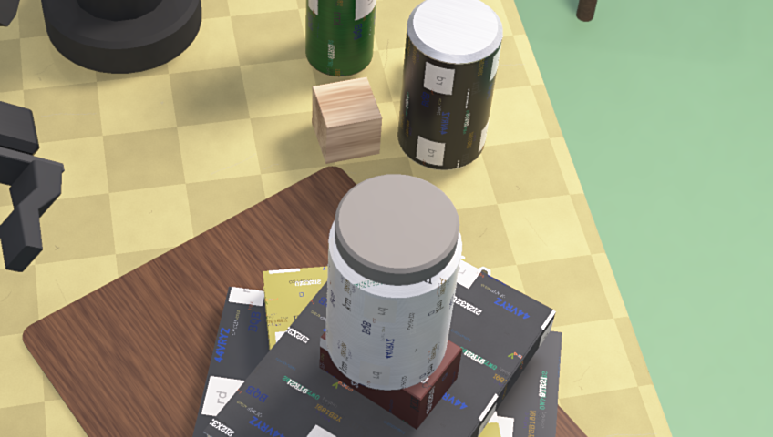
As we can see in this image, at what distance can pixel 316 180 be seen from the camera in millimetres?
1036

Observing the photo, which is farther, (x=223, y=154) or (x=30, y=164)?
(x=223, y=154)

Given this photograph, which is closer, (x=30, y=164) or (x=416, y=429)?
(x=30, y=164)

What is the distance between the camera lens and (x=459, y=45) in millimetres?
959

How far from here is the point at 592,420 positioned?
3.045ft

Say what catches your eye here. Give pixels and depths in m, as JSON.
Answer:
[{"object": "block", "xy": [346, 120], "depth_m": 1.020}, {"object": "jar", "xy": [391, 280], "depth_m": 0.738}]

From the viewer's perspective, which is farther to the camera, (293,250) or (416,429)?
(293,250)

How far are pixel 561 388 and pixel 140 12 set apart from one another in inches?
16.82

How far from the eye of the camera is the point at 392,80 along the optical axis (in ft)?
3.617

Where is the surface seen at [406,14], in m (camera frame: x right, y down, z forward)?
(0.016, -0.165, 1.148)

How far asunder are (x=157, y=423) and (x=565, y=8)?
1.482 metres

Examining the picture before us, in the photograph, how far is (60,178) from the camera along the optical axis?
29.11 inches

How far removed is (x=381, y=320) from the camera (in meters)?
0.762

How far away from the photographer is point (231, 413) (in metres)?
0.853

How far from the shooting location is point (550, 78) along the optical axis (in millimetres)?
2154

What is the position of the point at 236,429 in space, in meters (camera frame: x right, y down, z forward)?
(-0.089, 0.126, 0.847)

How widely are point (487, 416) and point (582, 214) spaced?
0.219m

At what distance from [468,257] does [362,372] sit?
0.704 ft
